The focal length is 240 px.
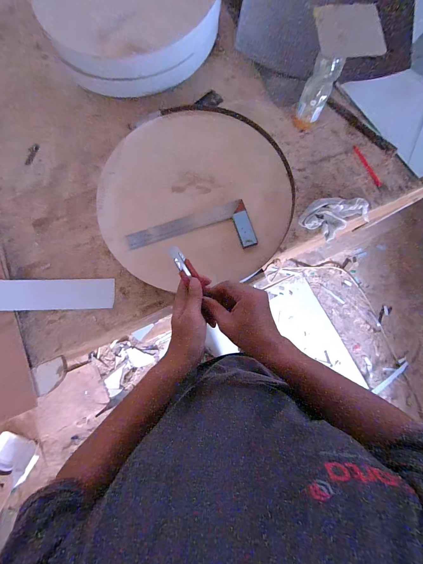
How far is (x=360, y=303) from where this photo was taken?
4.609 feet

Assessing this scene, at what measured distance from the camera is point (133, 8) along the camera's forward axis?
1.918 ft

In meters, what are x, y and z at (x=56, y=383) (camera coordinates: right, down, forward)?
(-0.393, 0.258, 0.618)

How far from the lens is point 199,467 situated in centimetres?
32.7

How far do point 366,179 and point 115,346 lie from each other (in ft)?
4.42

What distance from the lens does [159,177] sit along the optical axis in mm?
609

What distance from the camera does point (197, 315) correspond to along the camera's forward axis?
380 millimetres

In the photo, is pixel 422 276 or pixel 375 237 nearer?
pixel 422 276

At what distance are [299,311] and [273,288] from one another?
20.1 cm

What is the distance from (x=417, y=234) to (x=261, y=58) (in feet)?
3.79

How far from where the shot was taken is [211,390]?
0.36 metres

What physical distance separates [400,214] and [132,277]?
1418 millimetres

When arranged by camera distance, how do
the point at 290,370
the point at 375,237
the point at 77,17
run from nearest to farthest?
1. the point at 290,370
2. the point at 77,17
3. the point at 375,237

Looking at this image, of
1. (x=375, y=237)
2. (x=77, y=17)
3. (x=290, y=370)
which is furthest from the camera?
(x=375, y=237)

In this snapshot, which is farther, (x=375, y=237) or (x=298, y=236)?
(x=375, y=237)

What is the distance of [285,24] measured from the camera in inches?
23.98

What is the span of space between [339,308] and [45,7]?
5.246ft

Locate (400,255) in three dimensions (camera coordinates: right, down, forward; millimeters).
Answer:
(1022, -141, 1312)

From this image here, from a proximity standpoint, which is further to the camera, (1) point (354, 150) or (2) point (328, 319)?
(2) point (328, 319)

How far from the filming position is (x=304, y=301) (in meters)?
1.41

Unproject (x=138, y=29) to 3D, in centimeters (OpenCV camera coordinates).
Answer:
(-18.4, -63.6, 61.1)

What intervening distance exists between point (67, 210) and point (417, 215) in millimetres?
1565

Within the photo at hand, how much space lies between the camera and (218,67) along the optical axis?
69.7 cm
